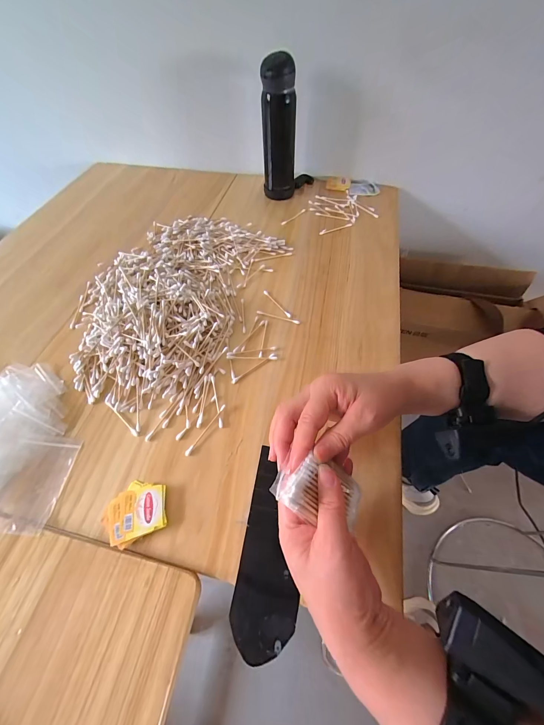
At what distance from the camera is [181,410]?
36.5 centimetres

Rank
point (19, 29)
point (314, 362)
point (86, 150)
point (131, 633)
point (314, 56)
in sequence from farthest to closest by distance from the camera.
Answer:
point (86, 150) > point (19, 29) > point (314, 56) > point (314, 362) > point (131, 633)

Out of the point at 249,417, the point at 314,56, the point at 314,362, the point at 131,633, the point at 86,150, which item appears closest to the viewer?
the point at 131,633

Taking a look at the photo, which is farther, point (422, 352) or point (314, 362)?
point (422, 352)

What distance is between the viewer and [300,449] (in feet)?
0.781

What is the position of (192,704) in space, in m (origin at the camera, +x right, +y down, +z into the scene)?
(-0.168, 0.722, 0.604)

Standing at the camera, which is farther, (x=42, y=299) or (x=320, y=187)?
(x=320, y=187)

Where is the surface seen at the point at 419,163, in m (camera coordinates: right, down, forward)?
(0.290, -0.393, 0.564)

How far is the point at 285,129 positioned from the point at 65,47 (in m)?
0.593

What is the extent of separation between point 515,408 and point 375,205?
20.40 inches

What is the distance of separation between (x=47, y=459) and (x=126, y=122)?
0.998 metres

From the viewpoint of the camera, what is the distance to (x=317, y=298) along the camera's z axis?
474 millimetres

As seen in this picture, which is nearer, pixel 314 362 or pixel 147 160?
pixel 314 362

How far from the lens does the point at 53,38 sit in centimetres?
67.4

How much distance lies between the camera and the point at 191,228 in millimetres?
558

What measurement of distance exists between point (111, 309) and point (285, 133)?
53.0 centimetres

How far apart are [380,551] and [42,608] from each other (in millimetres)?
313

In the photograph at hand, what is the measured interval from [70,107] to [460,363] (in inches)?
49.20

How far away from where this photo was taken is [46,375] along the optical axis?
0.395m

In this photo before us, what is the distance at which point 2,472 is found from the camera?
321 mm

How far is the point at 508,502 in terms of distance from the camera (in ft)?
2.468

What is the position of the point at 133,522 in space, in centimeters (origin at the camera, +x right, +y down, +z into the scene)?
(-14.2, 16.3, 29.2)

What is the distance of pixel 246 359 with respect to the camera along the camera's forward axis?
0.405 meters
